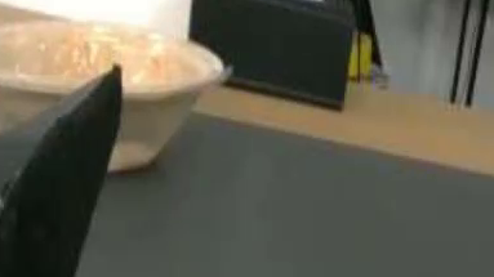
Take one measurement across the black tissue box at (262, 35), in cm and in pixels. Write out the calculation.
True span: about 19.4 cm
Edges: (189, 20), (350, 54)
Span in pixels = sqrt((350 - 189)^2 + (54 - 20)^2) = 165 px
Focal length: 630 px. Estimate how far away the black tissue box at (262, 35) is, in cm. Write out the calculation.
Distance = focal length * true span / span in pixels = 630 * 19.4 / 165 = 74.1 cm
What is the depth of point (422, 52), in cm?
316.7
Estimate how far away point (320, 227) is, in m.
0.480
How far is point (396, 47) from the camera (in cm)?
317.0
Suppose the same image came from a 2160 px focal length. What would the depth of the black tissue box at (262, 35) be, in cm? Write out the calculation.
Distance = focal length * true span / span in pixels = 2160 * 19.4 / 165 = 254.0 cm
